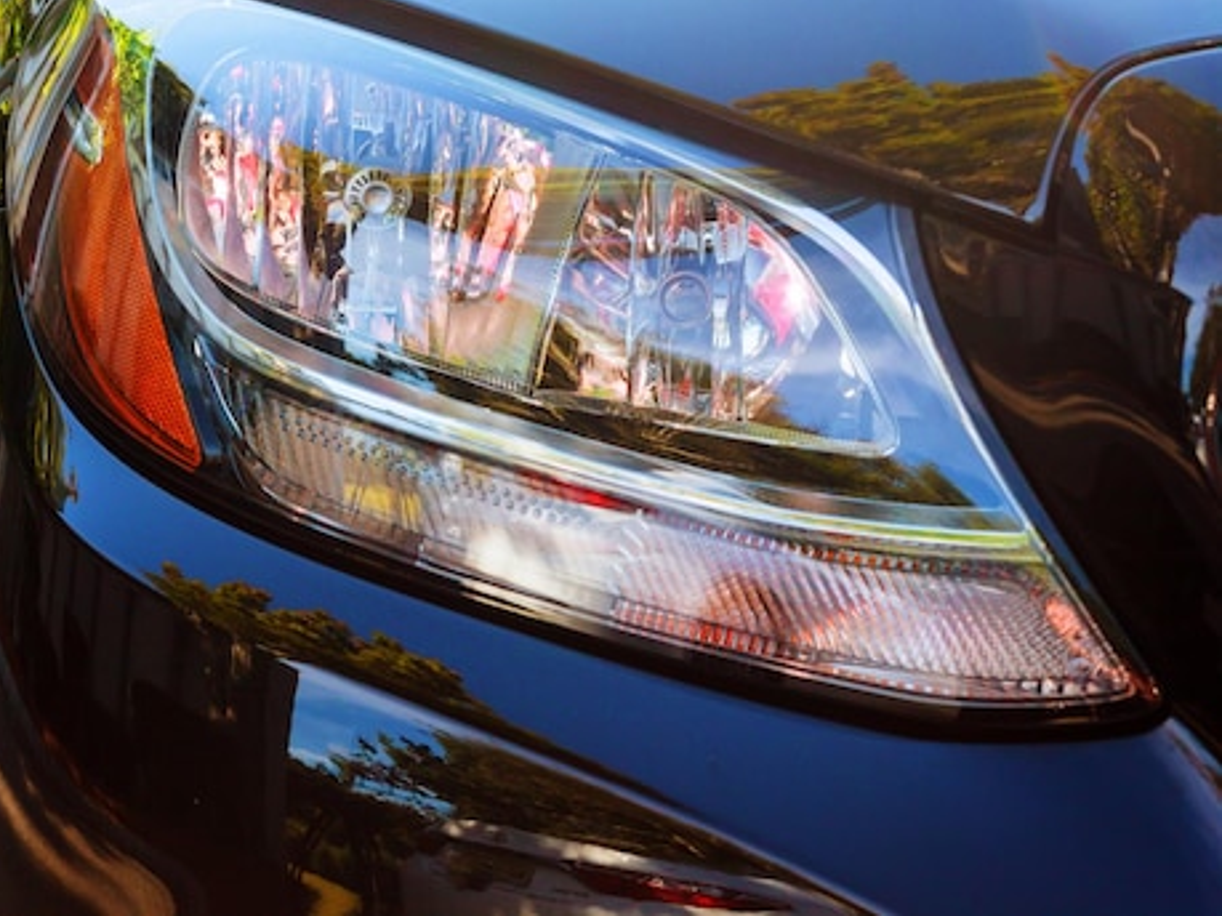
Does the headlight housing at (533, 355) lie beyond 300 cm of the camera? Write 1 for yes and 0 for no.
0
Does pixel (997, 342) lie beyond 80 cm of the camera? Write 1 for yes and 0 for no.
1
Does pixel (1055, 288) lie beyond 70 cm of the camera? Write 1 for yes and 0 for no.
1
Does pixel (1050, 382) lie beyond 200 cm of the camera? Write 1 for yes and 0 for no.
0
